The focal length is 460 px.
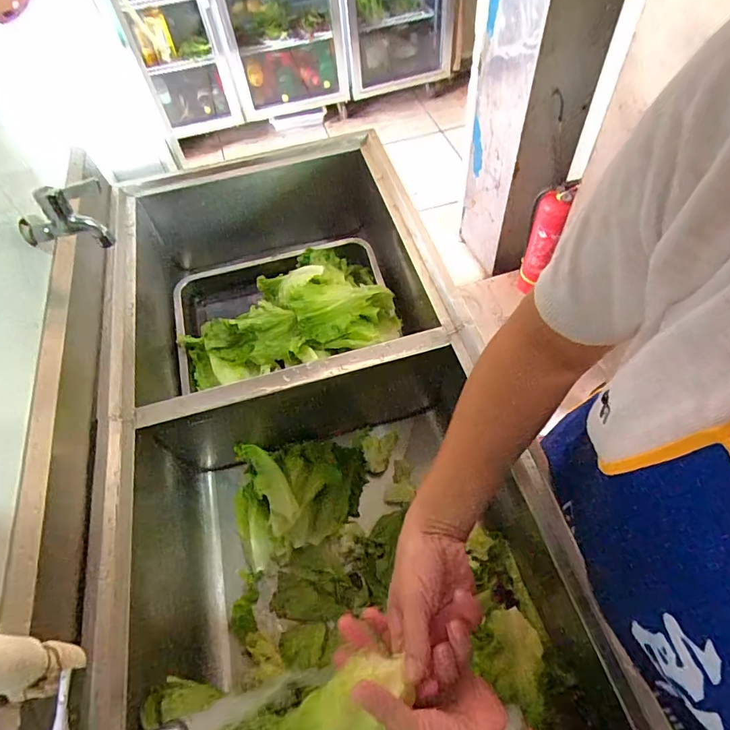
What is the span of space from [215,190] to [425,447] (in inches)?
24.45

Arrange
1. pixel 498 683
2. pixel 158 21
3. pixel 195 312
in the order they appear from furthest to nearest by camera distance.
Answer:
1. pixel 158 21
2. pixel 195 312
3. pixel 498 683

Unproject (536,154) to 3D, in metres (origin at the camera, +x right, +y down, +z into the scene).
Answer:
(0.578, -0.711, 1.555)

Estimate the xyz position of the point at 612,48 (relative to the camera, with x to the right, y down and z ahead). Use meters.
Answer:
(0.632, -0.808, 1.174)

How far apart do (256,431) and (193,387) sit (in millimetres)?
179

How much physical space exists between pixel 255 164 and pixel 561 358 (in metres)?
0.698

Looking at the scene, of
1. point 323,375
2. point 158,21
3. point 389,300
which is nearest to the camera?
point 323,375

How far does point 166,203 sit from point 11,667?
2.579ft

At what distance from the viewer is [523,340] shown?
0.431 meters

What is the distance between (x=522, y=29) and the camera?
4.630 feet

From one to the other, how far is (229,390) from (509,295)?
1.518m

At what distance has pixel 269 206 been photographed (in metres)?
0.939

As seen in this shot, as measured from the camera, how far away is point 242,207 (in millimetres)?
924

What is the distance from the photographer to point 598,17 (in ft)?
4.150

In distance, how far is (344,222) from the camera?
1.032 metres

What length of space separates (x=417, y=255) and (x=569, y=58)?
1047mm

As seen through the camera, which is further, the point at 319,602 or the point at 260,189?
the point at 260,189

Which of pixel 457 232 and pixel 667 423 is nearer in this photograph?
pixel 667 423

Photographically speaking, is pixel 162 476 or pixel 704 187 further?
pixel 162 476

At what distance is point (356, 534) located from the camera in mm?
676

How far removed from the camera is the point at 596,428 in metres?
0.308

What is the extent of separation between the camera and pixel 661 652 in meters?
0.270

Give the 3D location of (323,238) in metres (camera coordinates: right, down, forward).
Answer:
(-0.094, -0.288, 1.050)
